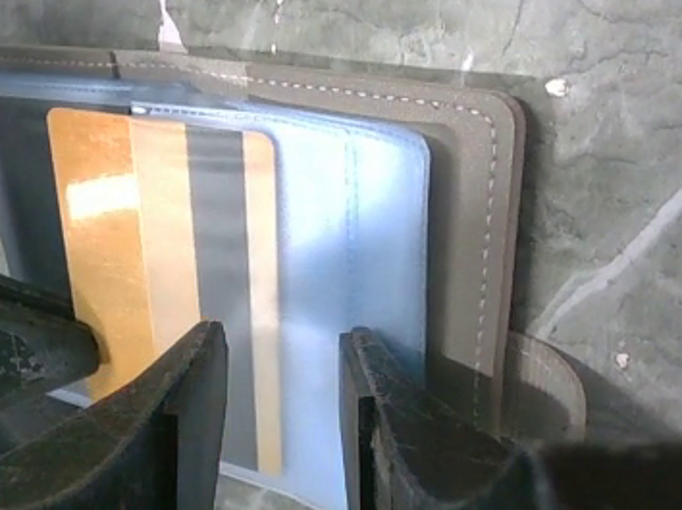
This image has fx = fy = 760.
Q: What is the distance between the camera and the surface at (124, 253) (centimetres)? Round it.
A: Roughly 17 centimetres
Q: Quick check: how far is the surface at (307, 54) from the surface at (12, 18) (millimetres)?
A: Roughly 111 millimetres
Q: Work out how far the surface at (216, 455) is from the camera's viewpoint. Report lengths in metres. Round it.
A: Roughly 0.13 metres
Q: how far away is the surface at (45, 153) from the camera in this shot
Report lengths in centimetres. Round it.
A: Roughly 18 centimetres
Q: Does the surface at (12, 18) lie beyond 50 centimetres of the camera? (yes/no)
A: No
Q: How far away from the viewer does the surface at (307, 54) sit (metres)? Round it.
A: Roughly 0.14 metres
